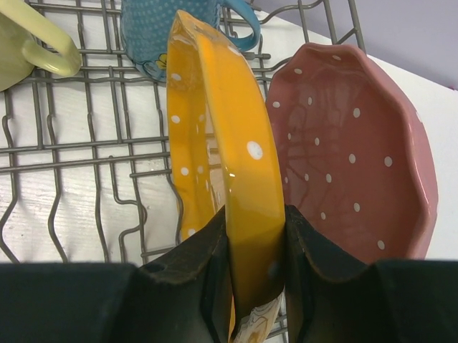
Query: Suppose the lens faces south horizontally: is the light-blue mug located at (137, 22) more to the east or west of the image centre?
(a) west
(b) east
Result: (b)
Query: Within the frame, could more equal-width items be lined up side by side to the right of the pink white-dotted plate located at (355, 153) than to its left?
(a) no
(b) yes
Result: (a)
Query: If this photo were cut into a left photo and a right photo, which one, left or right, would the light-blue mug located at (137, 22) mostly fit into?
(a) left
(b) right
Result: (a)
